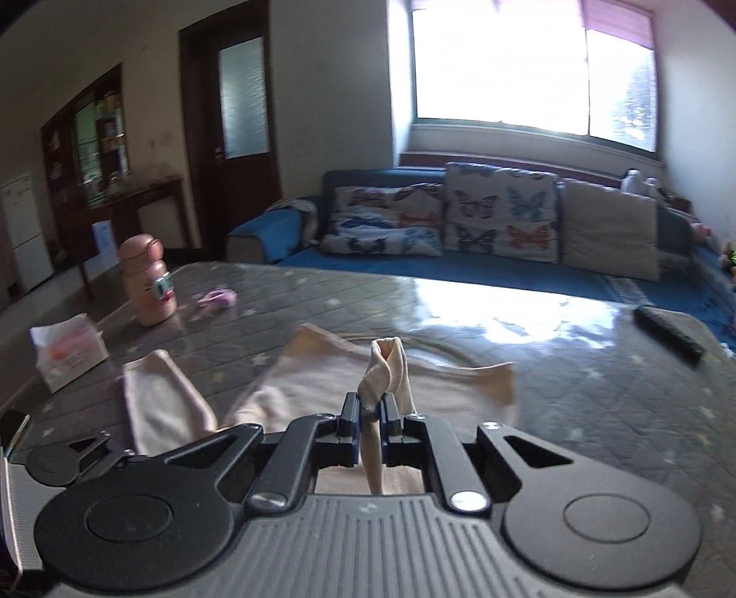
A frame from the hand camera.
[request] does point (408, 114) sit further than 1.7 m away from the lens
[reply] yes
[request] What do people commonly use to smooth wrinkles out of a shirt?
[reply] An iron
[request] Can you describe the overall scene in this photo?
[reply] A gripper is working at a table in a living room, with a beige cloth in front of it and a few small items around the tabletop. Behind the table is a blue sofa with cushions beneath a bright window. A dark door with a glass panel stands to the left.
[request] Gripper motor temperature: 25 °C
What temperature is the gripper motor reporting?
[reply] The gripper motor is reporting 25 °C.
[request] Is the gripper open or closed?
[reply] The gripper is closed on a piece of beige cloth.
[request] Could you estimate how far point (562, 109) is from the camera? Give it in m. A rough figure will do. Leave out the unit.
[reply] 1.9
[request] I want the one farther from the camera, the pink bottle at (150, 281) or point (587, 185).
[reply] point (587, 185)
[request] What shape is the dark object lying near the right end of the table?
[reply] It is long and narrow, like a bar.
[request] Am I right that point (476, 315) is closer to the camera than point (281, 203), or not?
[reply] yes
